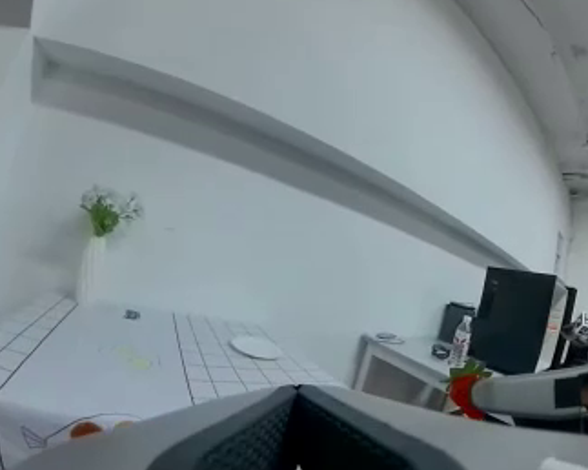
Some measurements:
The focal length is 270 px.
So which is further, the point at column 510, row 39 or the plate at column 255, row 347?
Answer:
point at column 510, row 39
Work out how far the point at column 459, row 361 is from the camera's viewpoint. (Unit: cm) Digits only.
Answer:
99.2
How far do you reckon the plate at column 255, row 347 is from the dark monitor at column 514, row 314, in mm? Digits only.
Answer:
1177
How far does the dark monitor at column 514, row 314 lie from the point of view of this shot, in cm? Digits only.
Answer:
103.6
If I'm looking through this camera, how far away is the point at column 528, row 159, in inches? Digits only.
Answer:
84.7
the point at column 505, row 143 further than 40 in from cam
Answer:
yep
